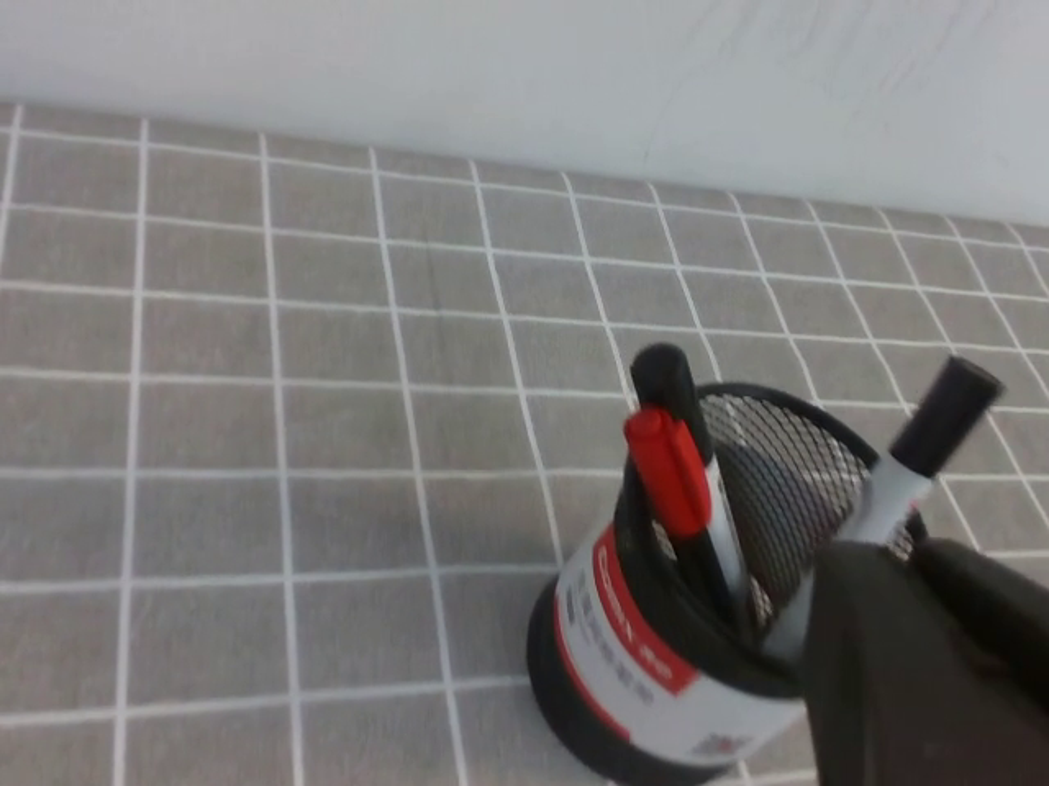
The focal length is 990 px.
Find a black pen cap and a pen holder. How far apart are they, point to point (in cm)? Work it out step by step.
Black pen cap: at (962, 392), depth ≈ 26.5 cm
Pen holder: at (658, 695), depth ≈ 27.2 cm
Offset in the image plane ≈ 11.5 cm
Depth offset = 27.2 − 26.5 = 0.7 cm
Straight-line distance = √(offset in the image plane² + depth offset²) = √(11.5² + 0.7²) = 11.5 cm
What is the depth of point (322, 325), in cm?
39.3
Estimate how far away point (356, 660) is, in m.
0.314
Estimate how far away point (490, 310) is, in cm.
42.5
